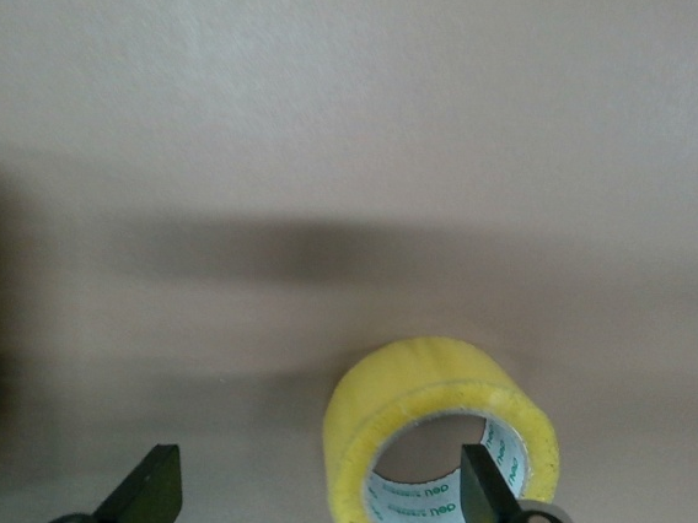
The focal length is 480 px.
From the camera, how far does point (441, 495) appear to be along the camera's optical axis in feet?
0.845

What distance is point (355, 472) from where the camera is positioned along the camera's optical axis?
198 millimetres

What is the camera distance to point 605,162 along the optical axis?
0.232 m

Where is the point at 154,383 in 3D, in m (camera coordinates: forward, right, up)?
(0.231, -0.095, -0.060)

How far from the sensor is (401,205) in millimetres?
226

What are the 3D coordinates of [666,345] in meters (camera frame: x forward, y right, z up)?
(0.262, 0.178, -0.047)

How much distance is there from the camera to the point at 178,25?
0.197 m

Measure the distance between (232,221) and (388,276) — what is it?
0.257ft

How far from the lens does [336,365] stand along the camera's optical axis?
0.791 feet

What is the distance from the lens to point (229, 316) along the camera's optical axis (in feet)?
0.751

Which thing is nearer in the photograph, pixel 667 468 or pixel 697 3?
pixel 697 3

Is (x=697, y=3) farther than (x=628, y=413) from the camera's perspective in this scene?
No

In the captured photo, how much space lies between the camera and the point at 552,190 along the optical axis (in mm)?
233

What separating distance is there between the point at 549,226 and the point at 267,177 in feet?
0.460

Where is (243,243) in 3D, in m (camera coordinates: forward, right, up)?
(0.221, -0.049, 0.008)

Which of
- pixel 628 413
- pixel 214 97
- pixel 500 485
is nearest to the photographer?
pixel 500 485

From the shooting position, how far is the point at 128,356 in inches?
8.88

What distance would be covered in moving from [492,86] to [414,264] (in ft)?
0.292

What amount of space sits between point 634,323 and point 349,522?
0.183m

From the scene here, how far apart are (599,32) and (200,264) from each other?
211 mm

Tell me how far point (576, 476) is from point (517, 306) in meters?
0.120

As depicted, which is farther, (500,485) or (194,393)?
(194,393)

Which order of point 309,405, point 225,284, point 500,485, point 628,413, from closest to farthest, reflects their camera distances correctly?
point 500,485 → point 225,284 → point 309,405 → point 628,413
